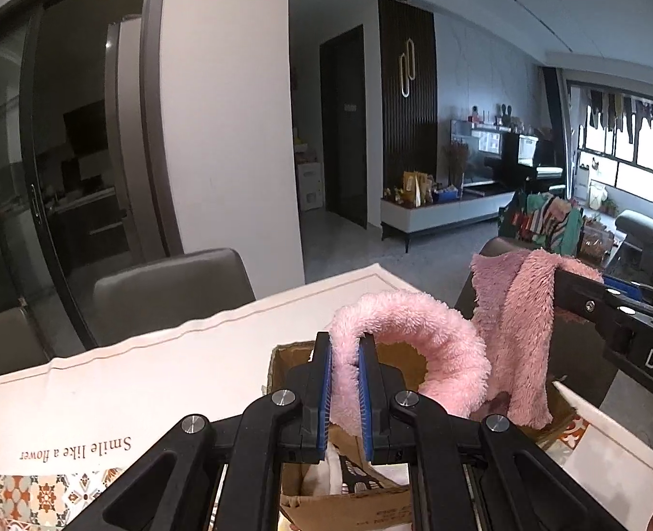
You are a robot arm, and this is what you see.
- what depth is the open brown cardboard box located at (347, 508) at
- about 14.4 cm
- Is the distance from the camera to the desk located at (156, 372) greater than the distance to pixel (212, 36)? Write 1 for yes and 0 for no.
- 0
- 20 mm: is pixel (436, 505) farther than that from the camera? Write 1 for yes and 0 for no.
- 1
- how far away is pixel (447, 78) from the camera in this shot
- about 234.2 cm
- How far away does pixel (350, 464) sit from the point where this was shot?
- about 22.2 cm
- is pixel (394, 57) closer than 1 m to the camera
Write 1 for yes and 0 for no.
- 0
